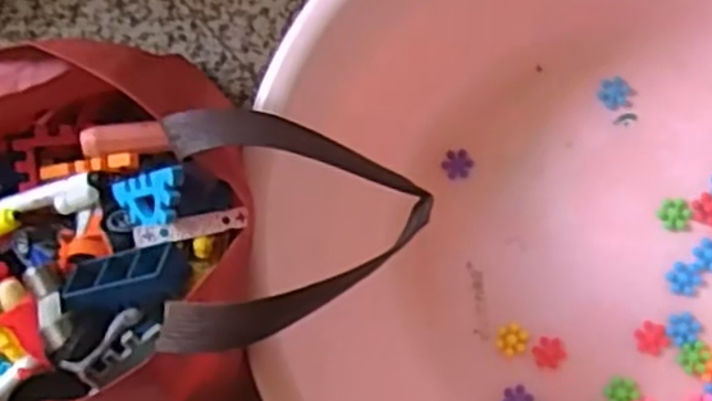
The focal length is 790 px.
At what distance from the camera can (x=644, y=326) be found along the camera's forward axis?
59.5cm

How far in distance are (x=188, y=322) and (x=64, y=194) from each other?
160 mm

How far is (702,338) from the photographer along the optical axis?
58.2cm

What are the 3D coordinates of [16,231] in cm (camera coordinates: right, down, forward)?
(-20.6, 2.1, 53.9)

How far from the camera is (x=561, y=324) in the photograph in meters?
0.625

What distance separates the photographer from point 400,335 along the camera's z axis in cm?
62.6

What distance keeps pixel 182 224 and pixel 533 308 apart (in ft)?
0.978

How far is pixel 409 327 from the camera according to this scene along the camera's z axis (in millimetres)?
629

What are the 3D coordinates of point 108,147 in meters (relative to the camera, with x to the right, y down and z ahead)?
(-0.142, -0.029, 0.509)

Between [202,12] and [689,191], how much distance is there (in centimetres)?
46.8

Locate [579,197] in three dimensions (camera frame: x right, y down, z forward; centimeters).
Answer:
(19.1, -0.2, 64.7)

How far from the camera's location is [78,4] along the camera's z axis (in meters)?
0.817

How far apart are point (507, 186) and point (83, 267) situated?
1.101 ft

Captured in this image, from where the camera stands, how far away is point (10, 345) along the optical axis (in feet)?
1.645

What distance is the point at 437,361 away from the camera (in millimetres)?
623

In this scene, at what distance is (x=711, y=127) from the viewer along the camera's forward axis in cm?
61.9
